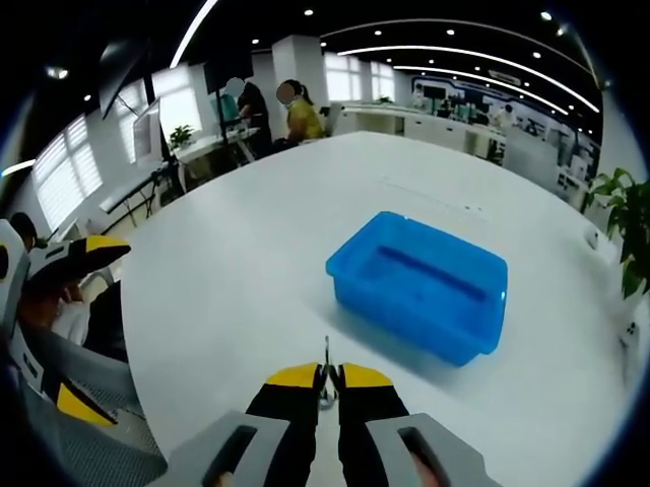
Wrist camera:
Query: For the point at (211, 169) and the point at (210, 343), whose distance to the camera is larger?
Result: The point at (211, 169)
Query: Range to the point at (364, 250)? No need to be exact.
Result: 25 cm
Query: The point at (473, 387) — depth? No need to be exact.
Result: 14 cm
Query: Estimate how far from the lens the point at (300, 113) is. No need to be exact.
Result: 152 cm
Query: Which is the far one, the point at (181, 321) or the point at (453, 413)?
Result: The point at (181, 321)
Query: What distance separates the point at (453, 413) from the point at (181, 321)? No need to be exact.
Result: 31 cm
